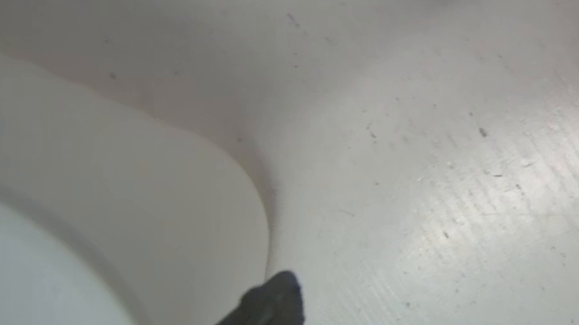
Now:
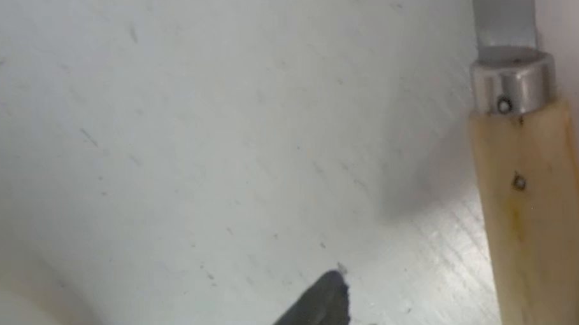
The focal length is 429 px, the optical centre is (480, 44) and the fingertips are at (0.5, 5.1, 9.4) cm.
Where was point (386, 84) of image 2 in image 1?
out of view
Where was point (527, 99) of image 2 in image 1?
out of view
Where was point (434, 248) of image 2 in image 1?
[555, 119]
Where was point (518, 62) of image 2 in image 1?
out of view
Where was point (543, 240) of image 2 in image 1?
out of view
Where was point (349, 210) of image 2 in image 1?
[497, 88]
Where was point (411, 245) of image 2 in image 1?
[539, 116]
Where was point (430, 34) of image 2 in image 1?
out of view
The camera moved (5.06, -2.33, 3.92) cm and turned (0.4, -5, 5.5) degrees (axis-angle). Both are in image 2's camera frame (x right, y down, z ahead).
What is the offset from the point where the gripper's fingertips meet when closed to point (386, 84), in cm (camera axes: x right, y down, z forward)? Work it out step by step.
Match in image 1: out of view, so can't triangulate
Depth by eye ≈ 9.5 cm
Right of the camera = (x - centre x) · depth / focal length = (386 - 480) · 9.5 / 429 = -2.1 cm
Down from the camera = (y - centre y) · depth / focal length = (84 - 44) · 9.5 / 429 = 0.9 cm
From the fingertips = (right, down, depth) - fingertips = (-2.1, 0.9, 9.5) - (0.5, 5.1, 9.4) = (-2.6, -4.2, 0.1) cm
Between the fingers? no
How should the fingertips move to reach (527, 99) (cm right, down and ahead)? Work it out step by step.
Match in image 1: out of view, so can't triangulate
Depth by eye ≈ 7.6 cm
Right of the camera = (x - centre x) · depth / focal length = (527 - 480) · 7.6 / 429 = 0.8 cm
Down from the camera = (y - centre y) · depth / focal length = (99 - 44) · 7.6 / 429 = 1.0 cm
From the fingertips = (right, down, depth) - fingertips = (0.8, 1.0, 7.6) - (0.5, 5.1, 9.4) = (0.3, -4.1, -1.8) cm
Between the fingers? no
